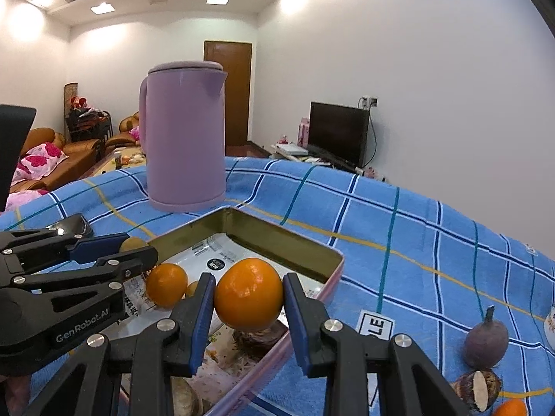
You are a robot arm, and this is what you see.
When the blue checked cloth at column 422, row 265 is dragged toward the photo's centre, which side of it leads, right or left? left
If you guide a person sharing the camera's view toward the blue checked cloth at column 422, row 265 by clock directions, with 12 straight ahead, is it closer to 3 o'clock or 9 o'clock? 3 o'clock
